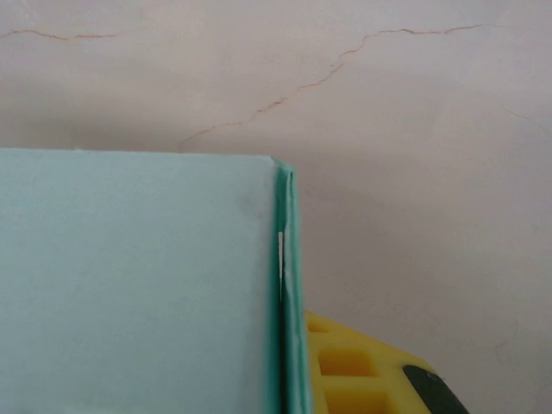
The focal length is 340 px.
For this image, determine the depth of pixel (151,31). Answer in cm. 22.0 centimetres
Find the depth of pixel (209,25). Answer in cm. 21.9 centimetres
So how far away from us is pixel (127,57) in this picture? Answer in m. 0.212 metres
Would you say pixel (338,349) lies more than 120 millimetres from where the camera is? No
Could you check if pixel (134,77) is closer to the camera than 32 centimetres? Yes
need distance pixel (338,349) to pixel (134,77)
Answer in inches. 7.8 inches
